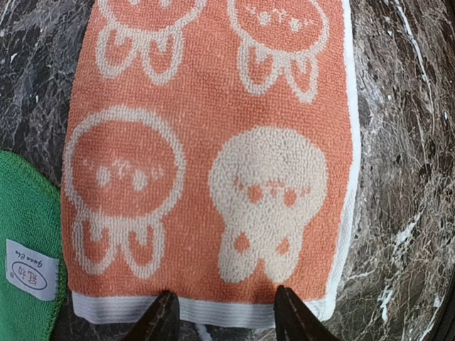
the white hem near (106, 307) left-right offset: 0.05 m left
